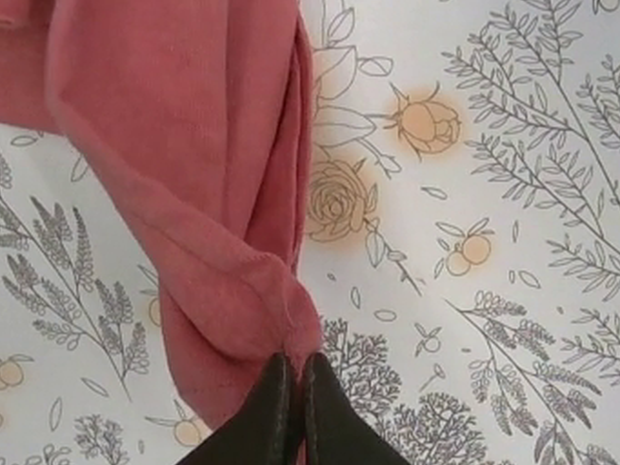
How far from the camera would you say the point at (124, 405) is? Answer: around 25 cm
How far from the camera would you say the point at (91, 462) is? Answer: around 26 cm
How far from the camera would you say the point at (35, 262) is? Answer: around 24 cm
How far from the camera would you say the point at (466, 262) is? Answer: around 24 cm
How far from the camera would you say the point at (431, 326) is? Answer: around 25 cm
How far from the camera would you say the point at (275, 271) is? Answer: around 15 cm
